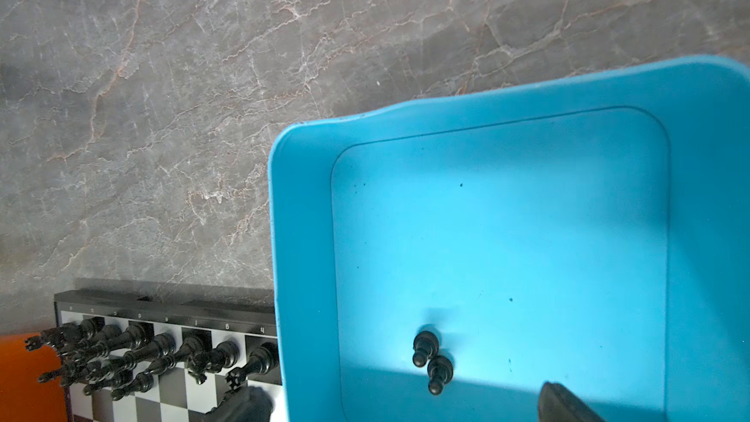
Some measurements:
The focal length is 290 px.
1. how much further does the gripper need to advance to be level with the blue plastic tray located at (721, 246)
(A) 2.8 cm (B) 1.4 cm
(A) 2.8 cm
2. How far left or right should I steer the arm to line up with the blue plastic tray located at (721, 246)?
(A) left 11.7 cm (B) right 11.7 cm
(B) right 11.7 cm
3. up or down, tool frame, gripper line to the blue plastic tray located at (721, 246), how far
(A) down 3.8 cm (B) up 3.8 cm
(B) up 3.8 cm
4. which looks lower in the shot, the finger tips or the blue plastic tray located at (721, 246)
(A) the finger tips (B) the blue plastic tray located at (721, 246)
(A) the finger tips
